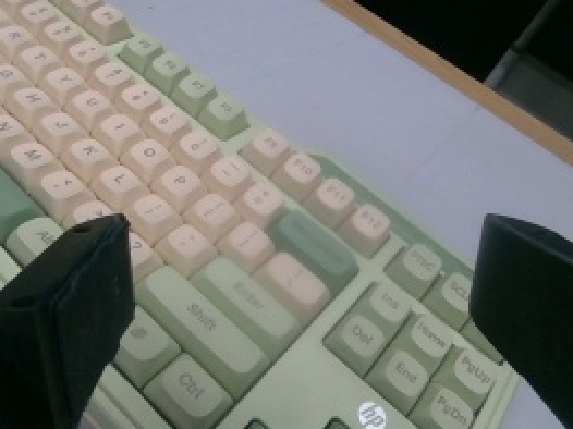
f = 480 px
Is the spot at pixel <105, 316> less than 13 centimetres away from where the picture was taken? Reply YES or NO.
YES

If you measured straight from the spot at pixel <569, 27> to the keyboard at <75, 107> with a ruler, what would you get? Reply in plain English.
The spot at pixel <569, 27> and the keyboard at <75, 107> are 159.8 centimetres apart.

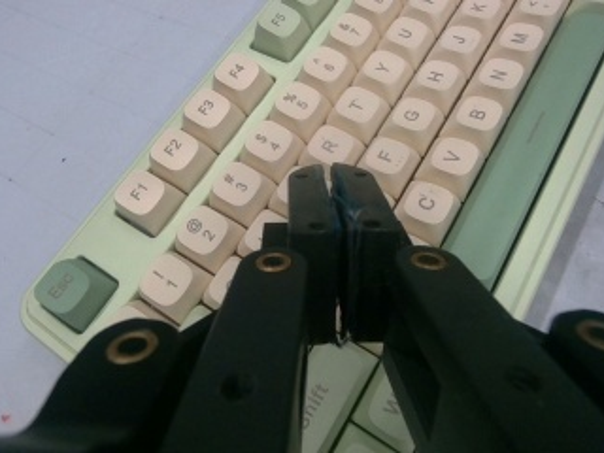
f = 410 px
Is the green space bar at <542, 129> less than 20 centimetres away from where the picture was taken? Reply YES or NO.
YES

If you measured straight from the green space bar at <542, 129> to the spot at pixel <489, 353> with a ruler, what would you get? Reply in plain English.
The green space bar at <542, 129> and the spot at pixel <489, 353> are 10.3 centimetres apart.

